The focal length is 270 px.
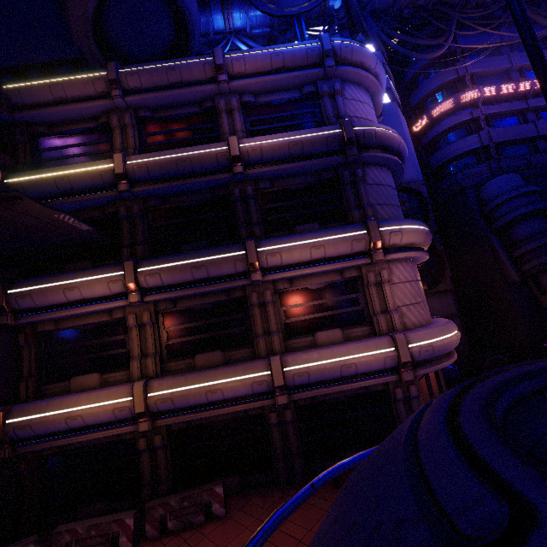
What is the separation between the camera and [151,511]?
8.84 meters

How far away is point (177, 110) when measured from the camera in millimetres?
13305

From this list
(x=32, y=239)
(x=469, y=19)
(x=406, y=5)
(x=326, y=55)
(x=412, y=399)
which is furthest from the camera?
(x=469, y=19)

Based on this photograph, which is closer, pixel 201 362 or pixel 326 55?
pixel 201 362

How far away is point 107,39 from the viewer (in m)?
12.9

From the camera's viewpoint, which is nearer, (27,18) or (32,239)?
(32,239)

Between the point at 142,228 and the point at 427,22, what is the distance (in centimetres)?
3572

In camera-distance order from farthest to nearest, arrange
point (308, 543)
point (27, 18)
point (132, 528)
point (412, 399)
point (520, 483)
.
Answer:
point (27, 18) > point (412, 399) > point (132, 528) > point (308, 543) > point (520, 483)

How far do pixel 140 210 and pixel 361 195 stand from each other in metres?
9.82

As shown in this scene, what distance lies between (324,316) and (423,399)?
5382mm

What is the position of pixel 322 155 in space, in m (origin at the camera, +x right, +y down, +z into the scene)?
(2.20, -5.29, 12.22)

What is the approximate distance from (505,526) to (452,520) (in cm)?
20

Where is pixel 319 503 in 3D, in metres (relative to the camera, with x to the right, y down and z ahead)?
(1.48, 7.45, 8.84)

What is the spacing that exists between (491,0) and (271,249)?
36.0 m

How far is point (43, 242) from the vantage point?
9695 millimetres

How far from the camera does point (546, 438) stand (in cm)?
164

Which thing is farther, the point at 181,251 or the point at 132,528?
the point at 181,251

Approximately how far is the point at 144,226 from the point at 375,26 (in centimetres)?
2708

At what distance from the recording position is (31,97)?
12227 mm

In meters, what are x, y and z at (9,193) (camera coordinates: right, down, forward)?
(-6.35, -1.92, 6.59)

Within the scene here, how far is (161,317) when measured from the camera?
11586 millimetres

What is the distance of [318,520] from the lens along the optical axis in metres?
8.12

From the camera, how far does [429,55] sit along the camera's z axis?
2341cm
